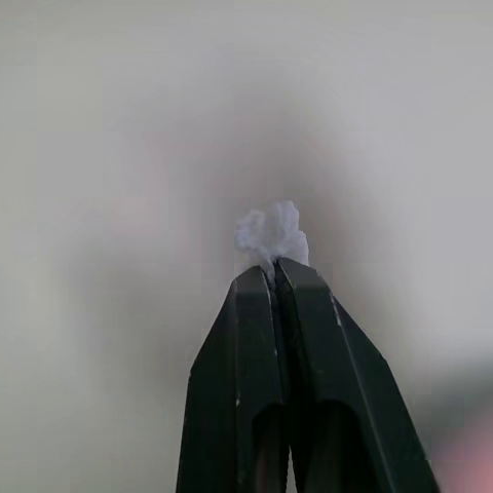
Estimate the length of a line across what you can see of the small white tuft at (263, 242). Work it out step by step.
True size ≈ 1.6 cm
Edges: (240, 251), (301, 230)
Size in the image = √((301 - 240)² + (251 - 230)²) = 65 px
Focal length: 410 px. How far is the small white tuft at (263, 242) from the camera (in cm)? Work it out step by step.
Depth = focal length × true size / size in the image = 410 × 1.6 / 65 = 10.1 cm
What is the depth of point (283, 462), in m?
0.063
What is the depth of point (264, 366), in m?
0.061
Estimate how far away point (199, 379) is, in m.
0.063
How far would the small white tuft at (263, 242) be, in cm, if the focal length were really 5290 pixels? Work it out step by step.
Depth = focal length × true size / size in the image = 5290 × 1.6 / 65 = 130.2 cm
